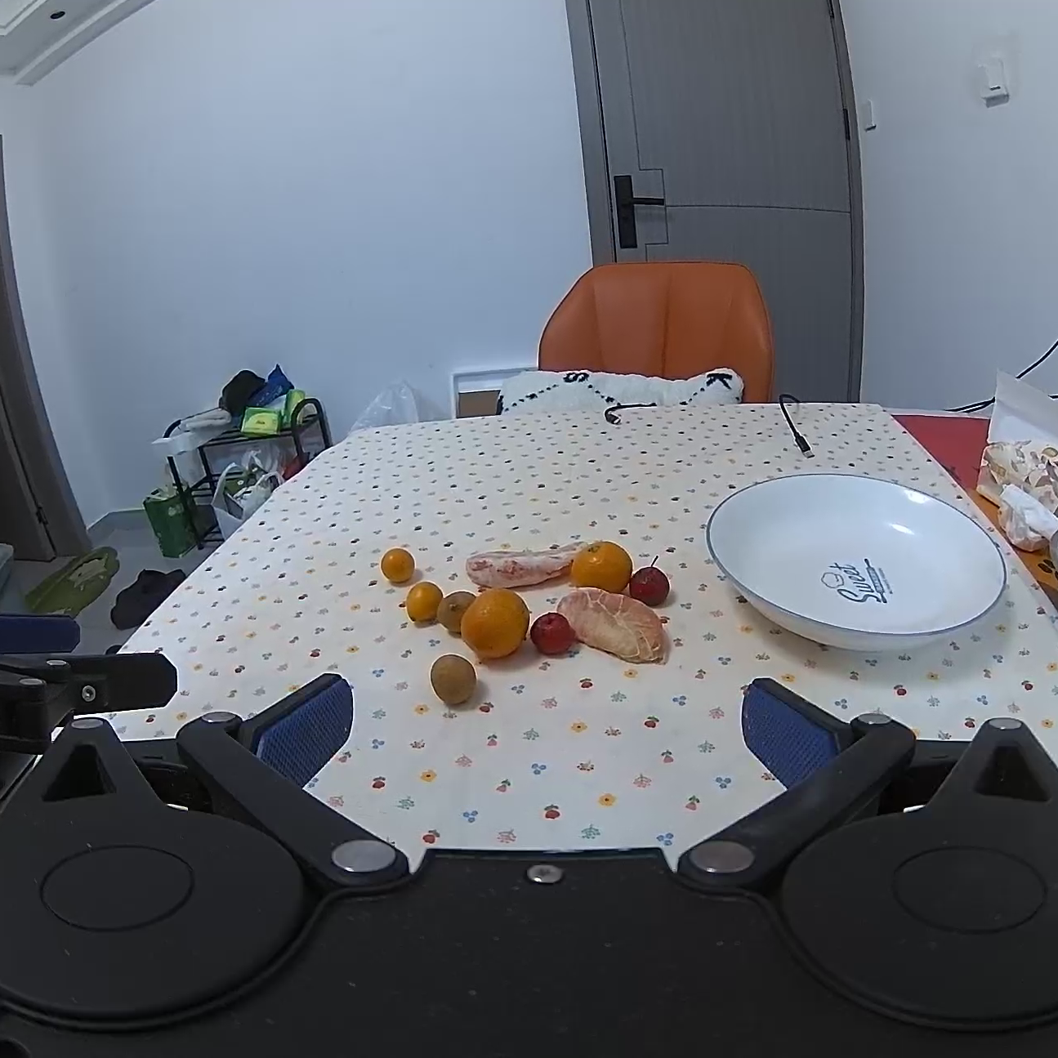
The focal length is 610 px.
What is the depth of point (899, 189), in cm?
128.6
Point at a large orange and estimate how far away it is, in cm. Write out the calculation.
Position in the image: (601, 565)
Edge pixels: (574, 560), (631, 571)
Apparent size = sqrt((631 - 574)^2 + (571 - 560)^2) = 58 px
Physical size: about 3.8 cm
Distance from the camera = focal length * physical size / apparent size = 610 * 3.8 / 58 = 40.0 cm
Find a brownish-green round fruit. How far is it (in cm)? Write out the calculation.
Position in the image: (452, 672)
Edge pixels: (447, 654), (459, 703)
Apparent size = sqrt((459 - 447)^2 + (703 - 654)^2) = 50 px
Physical size: about 2.8 cm
Distance from the camera = focal length * physical size / apparent size = 610 * 2.8 / 50 = 34.2 cm
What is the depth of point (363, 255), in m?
1.842
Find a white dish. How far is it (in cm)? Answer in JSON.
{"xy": [851, 561], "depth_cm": 39.9}
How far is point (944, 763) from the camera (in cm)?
7.4
